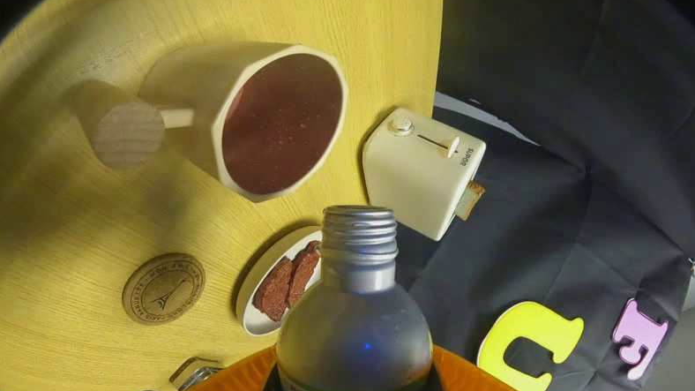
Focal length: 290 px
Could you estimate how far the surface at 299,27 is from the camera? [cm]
About 22.3 cm.
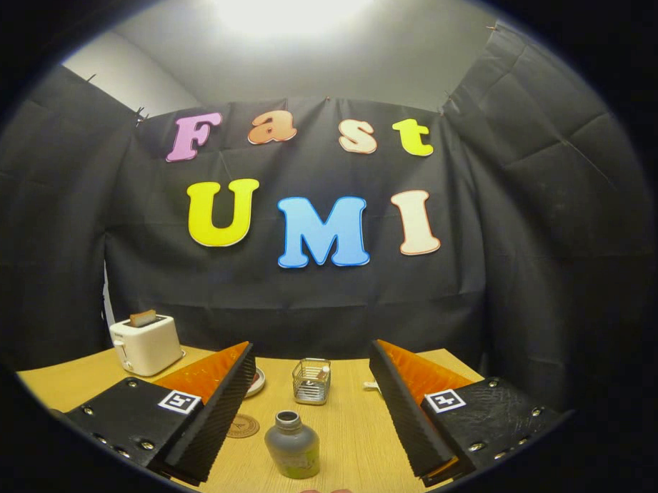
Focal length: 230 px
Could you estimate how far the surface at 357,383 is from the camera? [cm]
About 48.6 cm.
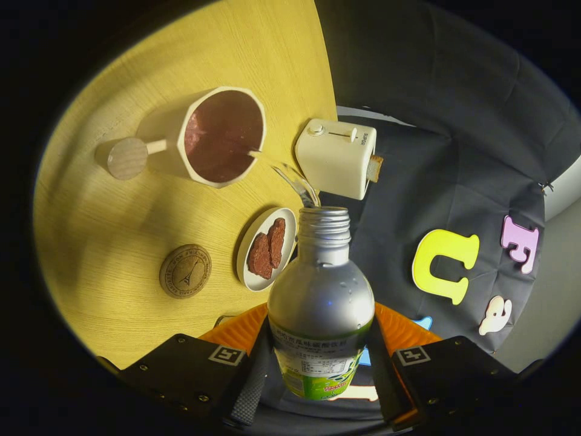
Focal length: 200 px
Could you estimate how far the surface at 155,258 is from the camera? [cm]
About 20.3 cm.
